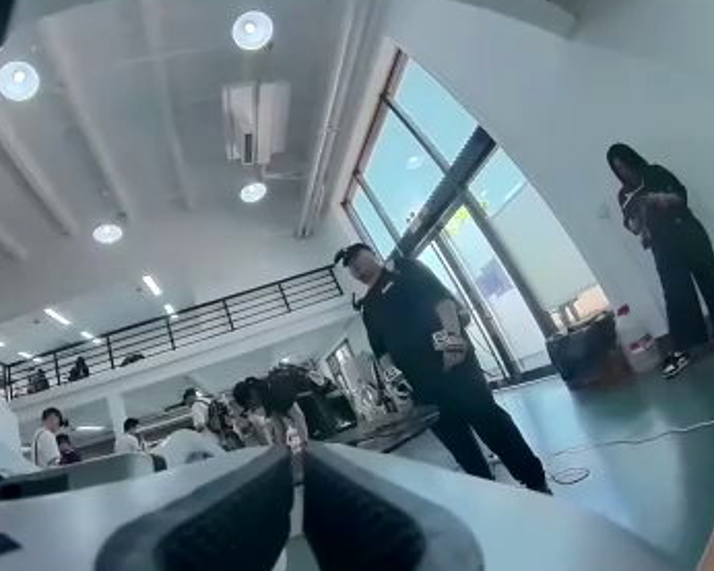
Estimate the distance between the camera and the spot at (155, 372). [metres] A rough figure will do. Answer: 5.3 m
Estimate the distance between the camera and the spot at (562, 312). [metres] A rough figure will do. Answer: 3.3 m
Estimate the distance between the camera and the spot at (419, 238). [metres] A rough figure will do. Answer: 5.0 m
